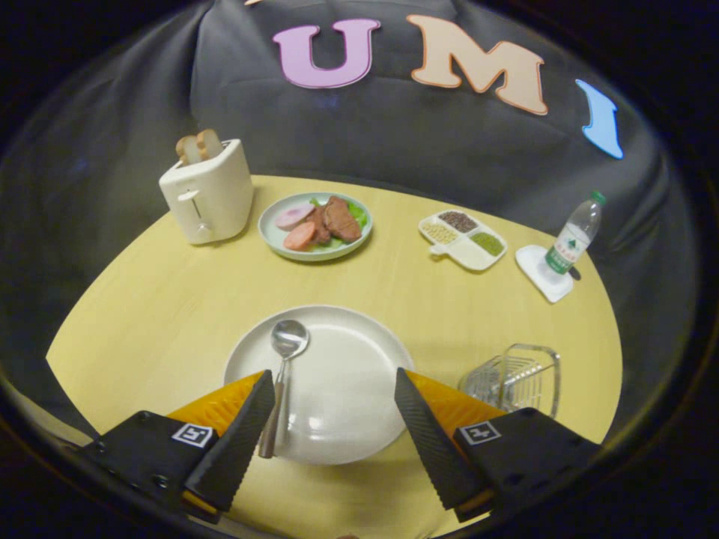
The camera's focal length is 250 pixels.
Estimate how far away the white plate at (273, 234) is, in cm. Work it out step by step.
Real span: about 21.6 cm
Edge pixels: (258, 226), (371, 226)
Span in pixels = 371 - 258 = 113 px
Depth = focal length * real span / span in pixels = 250 * 21.6 / 113 = 47.8 cm
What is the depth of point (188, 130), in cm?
61.0
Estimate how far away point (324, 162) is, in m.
0.605
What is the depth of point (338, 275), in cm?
38.2
